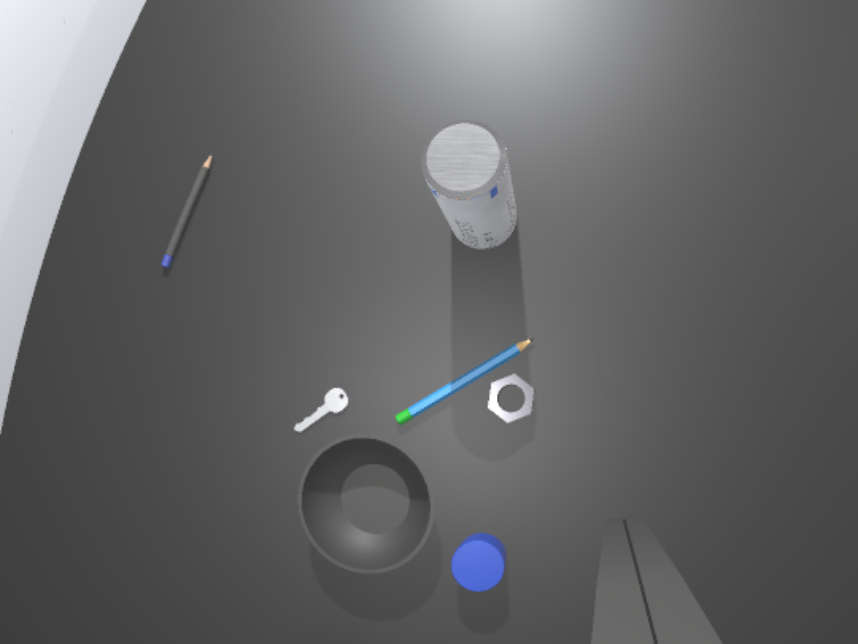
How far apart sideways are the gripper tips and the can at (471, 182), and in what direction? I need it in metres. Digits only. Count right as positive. -0.031
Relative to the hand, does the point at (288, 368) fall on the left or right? left
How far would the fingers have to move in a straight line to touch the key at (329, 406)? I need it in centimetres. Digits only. 41.7
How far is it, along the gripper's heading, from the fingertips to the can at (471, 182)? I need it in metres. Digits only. 0.294
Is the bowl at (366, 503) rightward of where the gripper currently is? no
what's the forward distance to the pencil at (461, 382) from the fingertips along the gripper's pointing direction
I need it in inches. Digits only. 13.3
